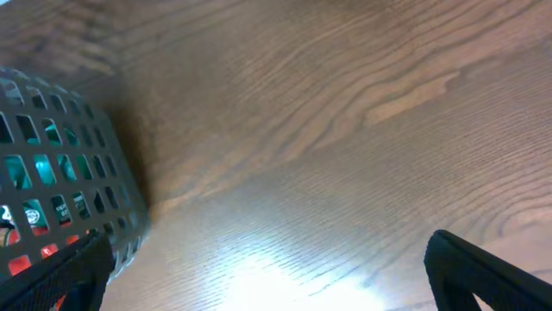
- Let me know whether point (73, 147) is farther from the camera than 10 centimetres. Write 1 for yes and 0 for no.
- 1
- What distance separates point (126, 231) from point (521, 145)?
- 45.1 centimetres
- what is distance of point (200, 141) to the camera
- 35.8 centimetres
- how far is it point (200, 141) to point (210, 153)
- 2.0 centimetres
